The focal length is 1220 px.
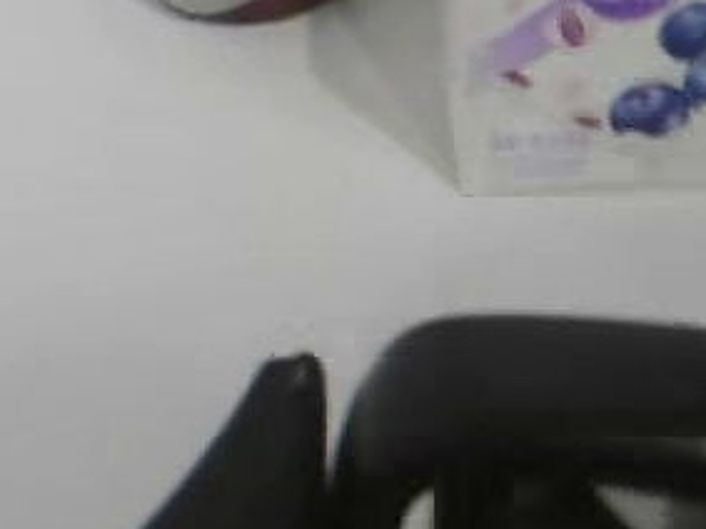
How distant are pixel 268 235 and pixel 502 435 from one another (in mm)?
135

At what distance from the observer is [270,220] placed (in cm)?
22.5

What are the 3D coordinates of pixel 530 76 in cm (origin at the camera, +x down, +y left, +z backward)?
(-3.3, -3.1, -21.3)

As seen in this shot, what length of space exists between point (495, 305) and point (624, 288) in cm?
2.2

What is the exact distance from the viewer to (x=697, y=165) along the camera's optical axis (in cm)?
22.6

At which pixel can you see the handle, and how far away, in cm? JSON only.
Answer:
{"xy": [555, 368], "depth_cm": 9.4}

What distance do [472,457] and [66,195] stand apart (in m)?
0.158

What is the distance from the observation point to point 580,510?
90 millimetres

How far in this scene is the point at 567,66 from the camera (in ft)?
0.693

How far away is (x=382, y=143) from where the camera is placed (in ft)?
0.802

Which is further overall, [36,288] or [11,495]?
[36,288]

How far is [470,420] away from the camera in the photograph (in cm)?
9.1

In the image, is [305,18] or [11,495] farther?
[305,18]

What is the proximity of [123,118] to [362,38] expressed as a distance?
0.060 meters

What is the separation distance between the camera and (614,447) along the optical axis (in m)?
0.089

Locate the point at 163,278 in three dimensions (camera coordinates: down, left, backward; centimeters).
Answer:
(0.2, 3.3, -21.3)

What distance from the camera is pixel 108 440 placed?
0.608 feet

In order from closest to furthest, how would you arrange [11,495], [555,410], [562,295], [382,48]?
[555,410]
[11,495]
[562,295]
[382,48]
